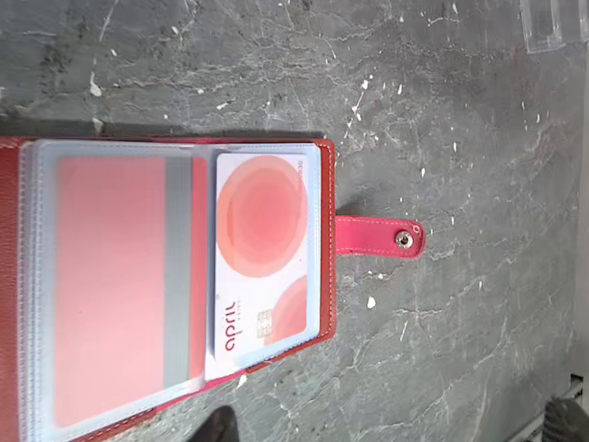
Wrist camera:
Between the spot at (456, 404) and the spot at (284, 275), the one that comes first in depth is the spot at (284, 275).
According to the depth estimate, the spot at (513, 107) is 44.0 cm from the camera.
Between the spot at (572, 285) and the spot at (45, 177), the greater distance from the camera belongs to the spot at (572, 285).
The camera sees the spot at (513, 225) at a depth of 46.2 cm.
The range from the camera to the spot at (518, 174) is 46.1 cm.
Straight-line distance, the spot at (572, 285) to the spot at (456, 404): 32.4 cm.
